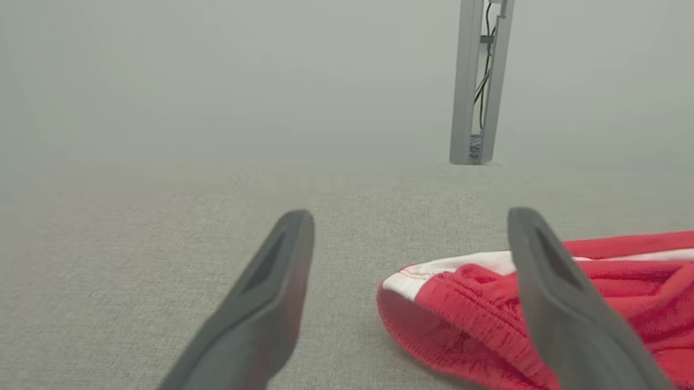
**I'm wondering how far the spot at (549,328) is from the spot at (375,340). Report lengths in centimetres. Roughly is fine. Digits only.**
19

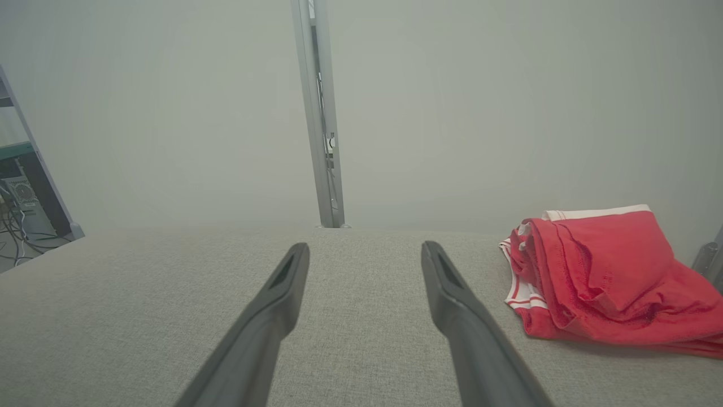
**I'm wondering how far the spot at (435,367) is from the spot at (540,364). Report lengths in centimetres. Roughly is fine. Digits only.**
9

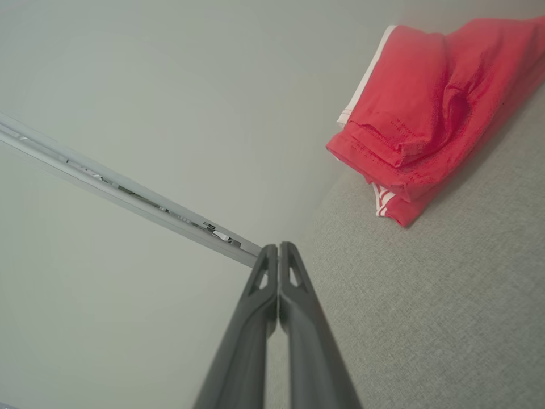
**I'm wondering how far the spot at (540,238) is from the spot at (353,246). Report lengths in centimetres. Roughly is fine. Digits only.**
16

